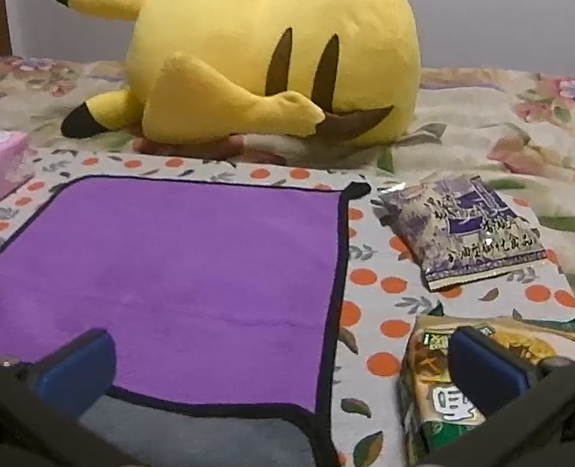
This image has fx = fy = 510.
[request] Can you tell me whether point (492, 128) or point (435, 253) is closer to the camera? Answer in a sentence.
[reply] Point (435, 253) is in front.
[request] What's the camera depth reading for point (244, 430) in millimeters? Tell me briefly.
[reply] Maybe 241 mm.
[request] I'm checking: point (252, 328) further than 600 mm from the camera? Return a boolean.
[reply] False
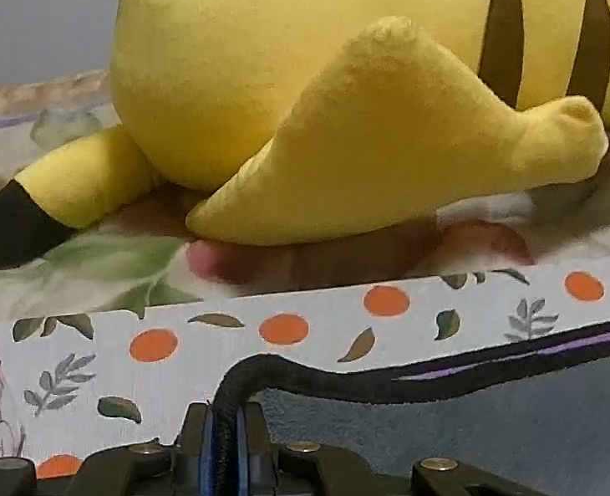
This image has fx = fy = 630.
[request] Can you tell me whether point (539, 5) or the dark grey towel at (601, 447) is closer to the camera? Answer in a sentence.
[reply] The dark grey towel at (601, 447) is in front.
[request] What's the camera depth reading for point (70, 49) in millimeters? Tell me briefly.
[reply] Maybe 1320 mm.
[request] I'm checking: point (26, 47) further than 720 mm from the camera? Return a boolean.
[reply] True
